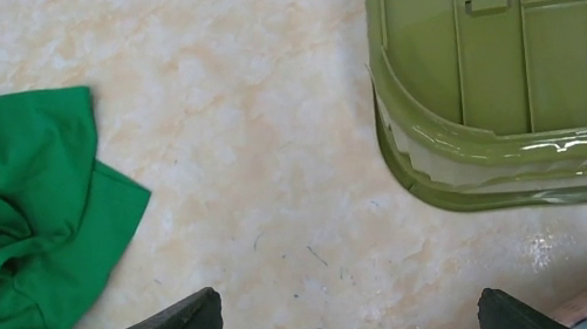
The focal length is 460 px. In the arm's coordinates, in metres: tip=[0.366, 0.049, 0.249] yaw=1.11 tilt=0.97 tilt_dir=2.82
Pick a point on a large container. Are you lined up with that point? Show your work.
Large container: at (552, 80)
Going straight down, the gripper lands at: (414, 283)
Offset right in the image: about 0.081 m
Offset up in the image: about 0.102 m
Image right, in the arm's axes = (cos(yaw), sin(yaw)) = (cos(1.11), sin(1.11)) = (0.445, 0.896)
Image up, in the arm's axes = (-sin(yaw), cos(yaw)) = (-0.896, 0.445)
Move = offset right * image right + offset up * image up = 0.081 * (0.445, 0.896) + 0.102 * (-0.896, 0.445) = (-0.055, 0.118) m
Target = tip + move = (0.366, 0.049) + (-0.055, 0.118) = (0.311, 0.167) m
Distance to move = sqrt((-0.055)^2 + 0.118^2) = 0.130 m
Lined up (within 0.02 m)? 0.130 >= 0.02, so no
